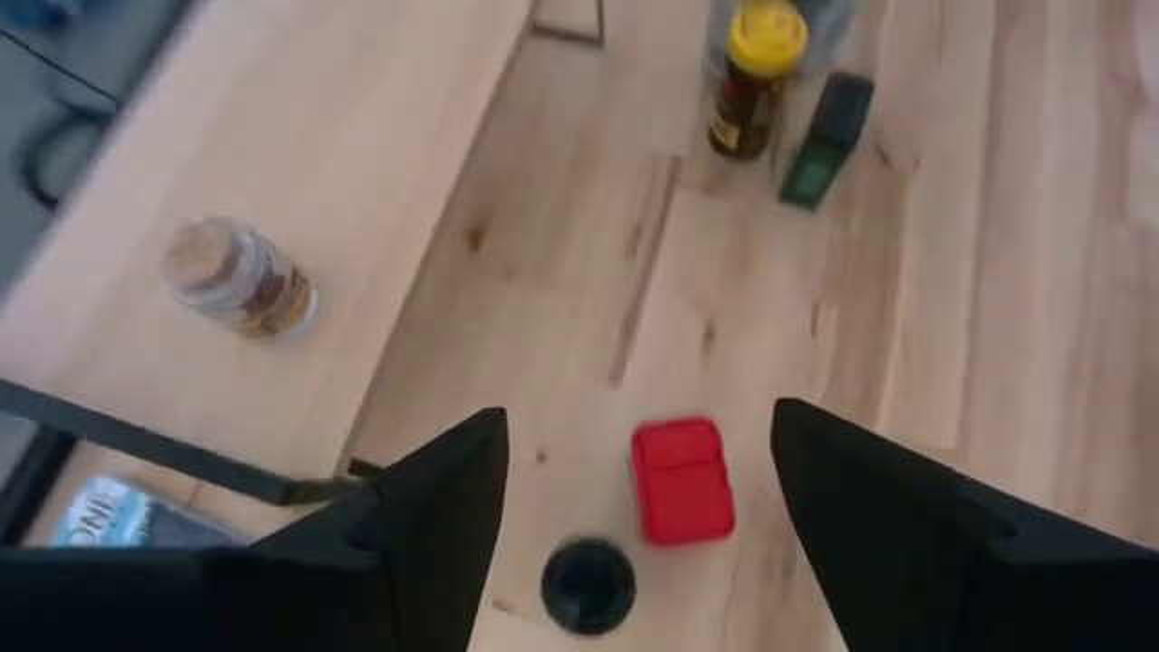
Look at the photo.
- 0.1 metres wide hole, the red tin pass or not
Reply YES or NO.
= YES
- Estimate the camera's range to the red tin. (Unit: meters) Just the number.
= 0.303
